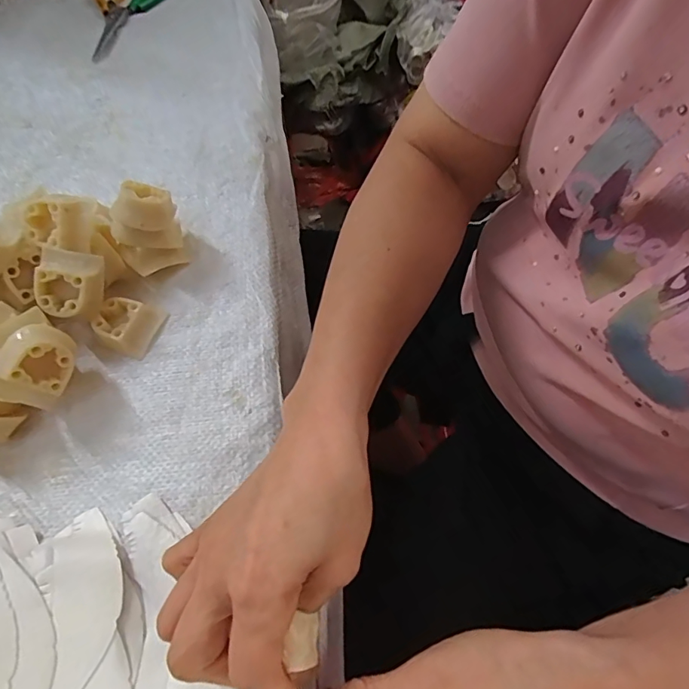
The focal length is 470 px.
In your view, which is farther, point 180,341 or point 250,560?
point 180,341

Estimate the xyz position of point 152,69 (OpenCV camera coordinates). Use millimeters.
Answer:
(-192, -275, 468)

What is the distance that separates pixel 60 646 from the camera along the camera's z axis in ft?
0.714

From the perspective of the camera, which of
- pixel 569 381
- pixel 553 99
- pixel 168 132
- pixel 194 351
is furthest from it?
pixel 168 132

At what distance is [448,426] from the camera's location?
0.491 metres

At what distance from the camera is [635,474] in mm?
286

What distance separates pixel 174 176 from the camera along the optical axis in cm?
39.4

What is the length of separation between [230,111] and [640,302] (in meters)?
0.370

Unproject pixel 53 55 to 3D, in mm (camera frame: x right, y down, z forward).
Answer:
(-303, -301, 487)

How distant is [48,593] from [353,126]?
1327 mm

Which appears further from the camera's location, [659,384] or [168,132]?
[168,132]

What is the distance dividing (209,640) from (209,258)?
0.823 feet

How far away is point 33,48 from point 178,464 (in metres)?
0.498

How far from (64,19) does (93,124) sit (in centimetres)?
20.8

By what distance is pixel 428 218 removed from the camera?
27.1 centimetres

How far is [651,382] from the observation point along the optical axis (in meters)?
0.216

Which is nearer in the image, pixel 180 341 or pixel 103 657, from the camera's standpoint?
pixel 103 657

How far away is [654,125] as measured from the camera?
0.198m

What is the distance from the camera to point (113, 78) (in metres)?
0.467

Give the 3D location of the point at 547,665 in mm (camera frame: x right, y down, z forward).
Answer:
(81, 129, 187)

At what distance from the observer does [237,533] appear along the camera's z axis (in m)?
0.196

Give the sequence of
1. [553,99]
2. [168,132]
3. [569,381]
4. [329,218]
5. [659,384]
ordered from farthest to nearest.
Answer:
[329,218] > [168,132] > [569,381] > [553,99] > [659,384]

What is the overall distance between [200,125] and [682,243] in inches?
15.11
